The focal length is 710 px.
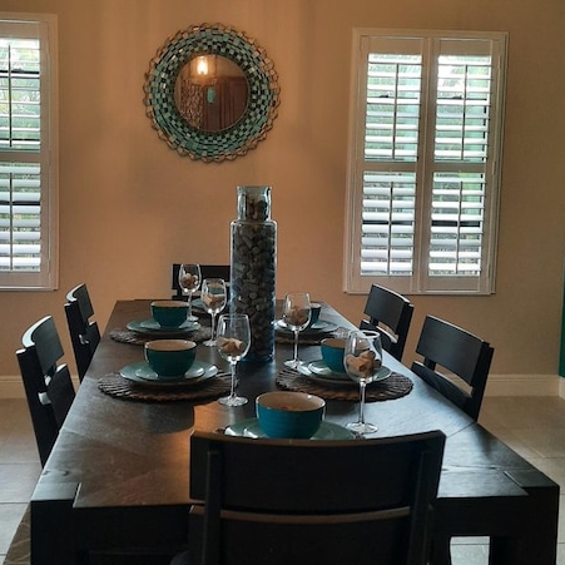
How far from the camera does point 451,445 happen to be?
1372 mm

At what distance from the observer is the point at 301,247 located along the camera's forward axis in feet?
13.0

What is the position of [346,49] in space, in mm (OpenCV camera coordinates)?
(348, -1272, 3831)

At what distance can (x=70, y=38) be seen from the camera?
3661 mm

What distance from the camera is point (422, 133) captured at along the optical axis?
3.90m

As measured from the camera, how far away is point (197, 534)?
1.00m

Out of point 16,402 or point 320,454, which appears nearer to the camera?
point 320,454

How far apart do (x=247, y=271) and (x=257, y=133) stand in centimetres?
205

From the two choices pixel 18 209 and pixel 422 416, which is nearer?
pixel 422 416

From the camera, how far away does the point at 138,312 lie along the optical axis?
8.62 feet

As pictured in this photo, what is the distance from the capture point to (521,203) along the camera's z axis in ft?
13.3

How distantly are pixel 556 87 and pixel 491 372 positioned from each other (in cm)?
166

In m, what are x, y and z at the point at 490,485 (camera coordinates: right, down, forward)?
(0.35, 0.34, 1.21)

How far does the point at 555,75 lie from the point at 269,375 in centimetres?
302

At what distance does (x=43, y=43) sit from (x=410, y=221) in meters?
2.19

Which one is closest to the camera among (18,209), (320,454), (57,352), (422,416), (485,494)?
(320,454)

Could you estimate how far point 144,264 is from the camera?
3877 mm

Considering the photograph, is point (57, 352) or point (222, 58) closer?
point (57, 352)

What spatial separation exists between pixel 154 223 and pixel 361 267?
3.84 feet

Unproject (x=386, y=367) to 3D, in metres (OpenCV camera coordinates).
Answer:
(0.28, 0.23, 1.91)

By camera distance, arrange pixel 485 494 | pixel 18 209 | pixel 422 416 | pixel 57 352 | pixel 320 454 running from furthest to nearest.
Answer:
1. pixel 18 209
2. pixel 57 352
3. pixel 422 416
4. pixel 485 494
5. pixel 320 454

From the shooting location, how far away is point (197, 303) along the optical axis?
2.77 meters

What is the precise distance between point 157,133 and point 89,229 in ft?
2.10
